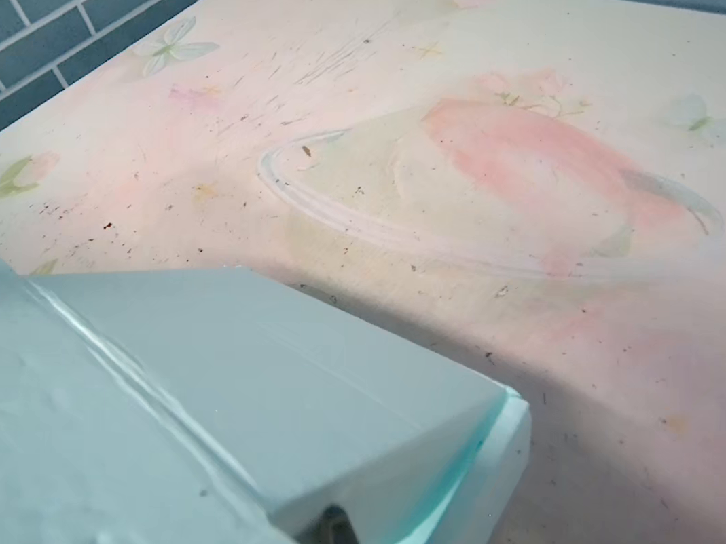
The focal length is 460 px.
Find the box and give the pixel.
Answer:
(192, 410)

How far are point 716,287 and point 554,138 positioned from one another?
0.124m

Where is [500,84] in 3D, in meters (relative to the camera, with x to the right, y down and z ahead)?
(0.099, -0.132, 0.366)

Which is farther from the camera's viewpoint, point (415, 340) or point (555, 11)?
point (555, 11)

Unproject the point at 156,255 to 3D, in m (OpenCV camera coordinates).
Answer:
(-0.145, -0.010, 0.303)

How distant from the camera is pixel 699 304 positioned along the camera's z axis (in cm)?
24.4

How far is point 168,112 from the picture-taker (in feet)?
1.349

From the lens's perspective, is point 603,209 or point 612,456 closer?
point 612,456

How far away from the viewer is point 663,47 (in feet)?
1.194

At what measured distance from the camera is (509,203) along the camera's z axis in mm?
295

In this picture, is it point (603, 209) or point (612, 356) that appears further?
point (603, 209)

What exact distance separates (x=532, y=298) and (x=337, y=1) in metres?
0.386

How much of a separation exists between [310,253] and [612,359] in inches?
6.44

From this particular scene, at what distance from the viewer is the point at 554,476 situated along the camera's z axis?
20.4 centimetres

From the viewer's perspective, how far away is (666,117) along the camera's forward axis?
0.322 meters

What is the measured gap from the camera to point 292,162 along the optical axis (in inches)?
13.51

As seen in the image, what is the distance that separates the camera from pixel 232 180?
34.1cm

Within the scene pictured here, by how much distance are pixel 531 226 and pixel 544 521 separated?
0.484 feet
